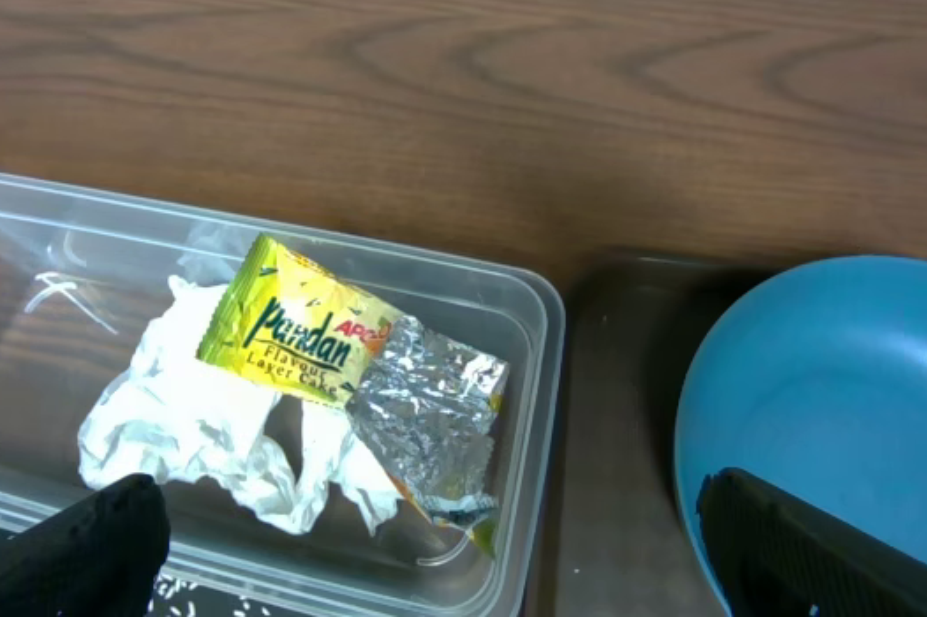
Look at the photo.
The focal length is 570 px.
How far away along the pointing direction is the small yellow-green snack packet at (296, 334) from the gripper fingertips in mm? Just the number.
Answer: 139
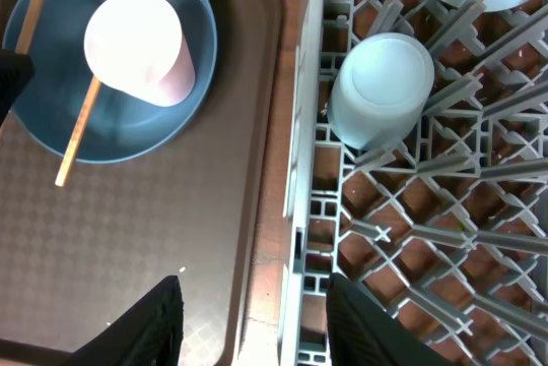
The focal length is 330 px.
How far away along the pointing direction is the plate at (133, 126) from the gripper fingertips in mm? Just the number.
Answer: 250
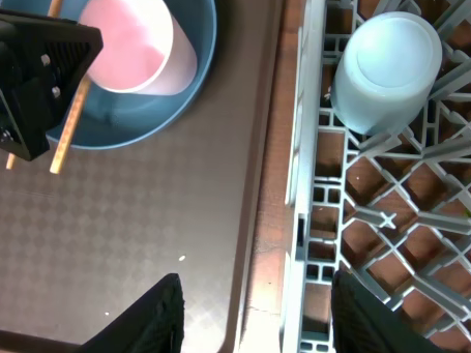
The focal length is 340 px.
How far away along the pointing direction is the plate at (122, 117) from the gripper fingertips in mm? Just the number.
Answer: 246
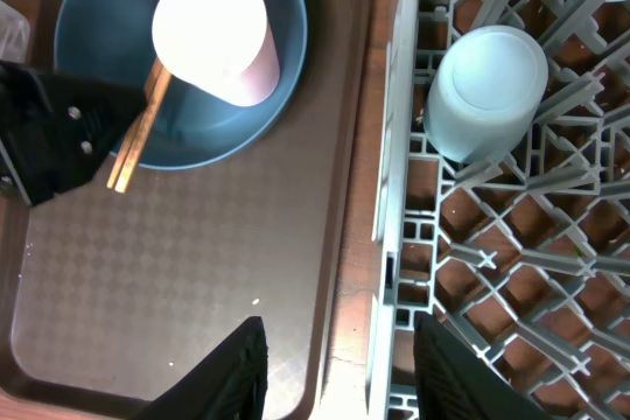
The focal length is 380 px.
How far away along the pointing direction is the plate at (207, 128) from the gripper fingertips in mm? Just the number.
Answer: 252
